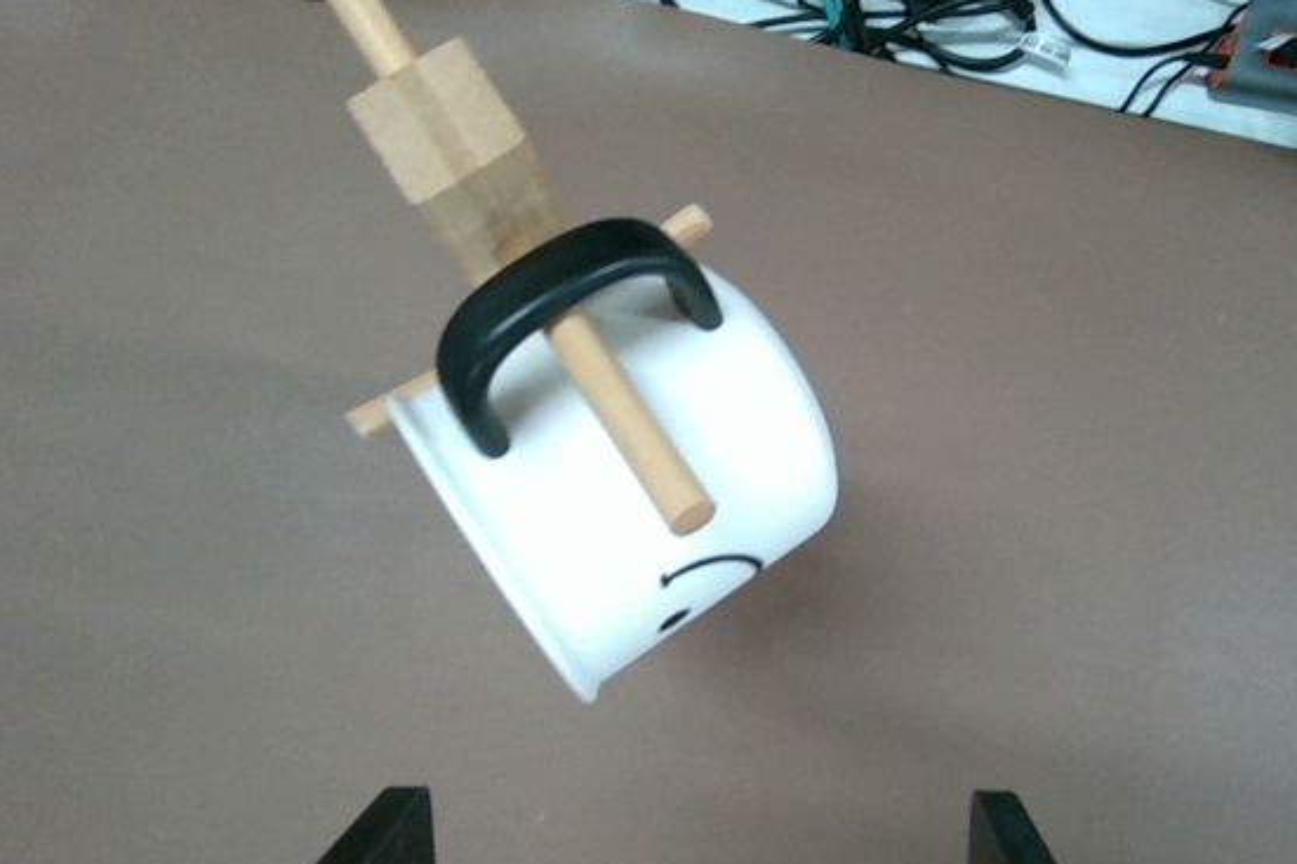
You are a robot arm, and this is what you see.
estimated depth of the white smiley cup (centimeters) = 20.5
estimated width of the white smiley cup (centimeters) = 8.7
